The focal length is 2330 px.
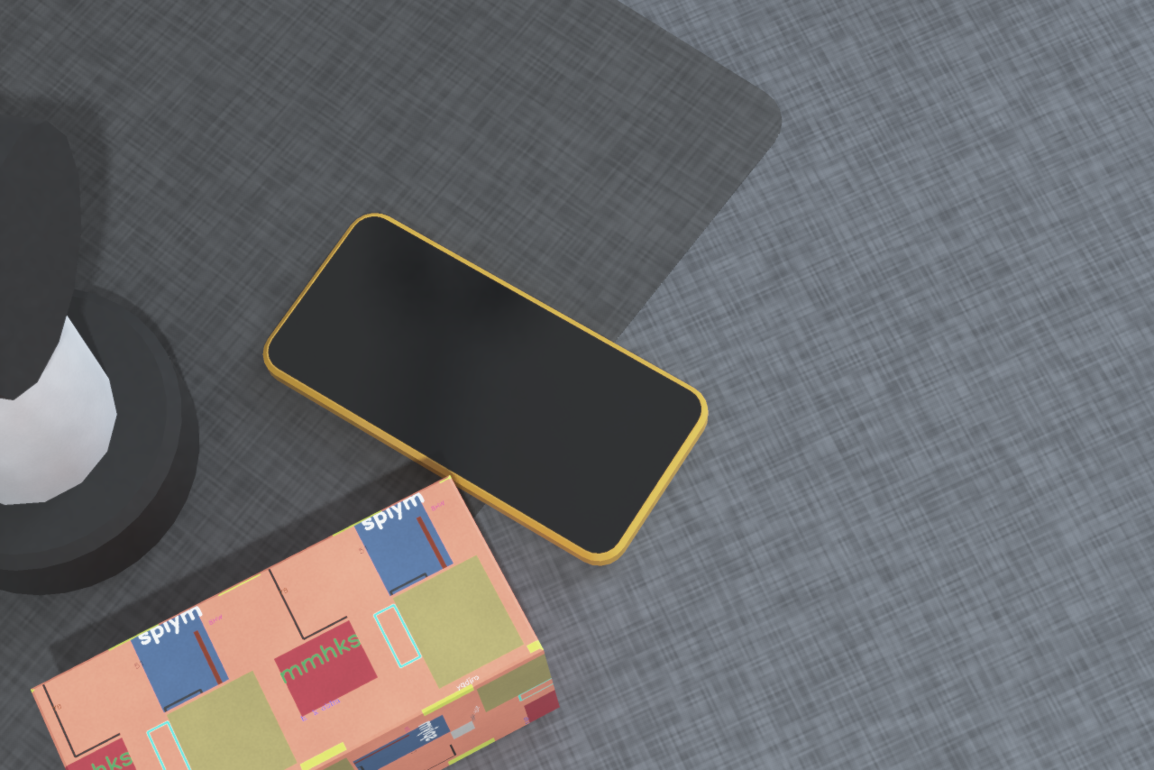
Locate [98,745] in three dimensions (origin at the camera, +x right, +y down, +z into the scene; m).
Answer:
(-0.138, 0.104, 0.674)

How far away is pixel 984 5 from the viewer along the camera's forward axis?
2.708ft

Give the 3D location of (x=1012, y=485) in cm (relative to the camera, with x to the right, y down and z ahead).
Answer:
(14.1, 3.3, 75.9)

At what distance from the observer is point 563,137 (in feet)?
2.677

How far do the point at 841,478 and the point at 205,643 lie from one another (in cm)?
21.6

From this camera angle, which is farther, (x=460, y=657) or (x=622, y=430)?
(x=622, y=430)

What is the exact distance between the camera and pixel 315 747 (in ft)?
2.196

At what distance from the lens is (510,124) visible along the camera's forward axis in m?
0.819

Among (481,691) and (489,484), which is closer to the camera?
(481,691)

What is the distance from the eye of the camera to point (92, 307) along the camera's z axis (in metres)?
0.764

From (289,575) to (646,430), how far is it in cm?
13.8

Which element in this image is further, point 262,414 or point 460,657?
point 262,414

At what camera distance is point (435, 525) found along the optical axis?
0.692 metres

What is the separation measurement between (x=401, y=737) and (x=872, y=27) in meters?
0.312

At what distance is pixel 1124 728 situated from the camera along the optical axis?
727 mm

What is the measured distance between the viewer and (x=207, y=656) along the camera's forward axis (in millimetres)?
682

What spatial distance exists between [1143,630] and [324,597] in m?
0.259
